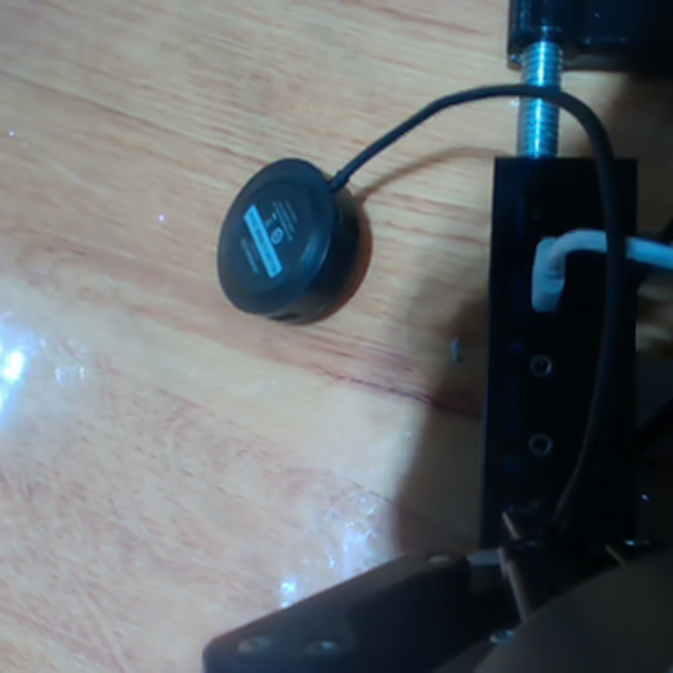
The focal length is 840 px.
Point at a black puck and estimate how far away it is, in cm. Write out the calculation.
Position in the image: (290, 227)
Edge pixels: (272, 316), (310, 164)
Apparent size = √((310 - 272)² + (316 - 164)²) = 157 px
Actual size ≈ 5.7 cm
Depth = focal length × actual size / apparent size = 840 × 5.7 / 157 = 30.5 cm
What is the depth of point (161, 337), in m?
0.341
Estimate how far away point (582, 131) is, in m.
0.337
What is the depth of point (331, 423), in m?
0.326
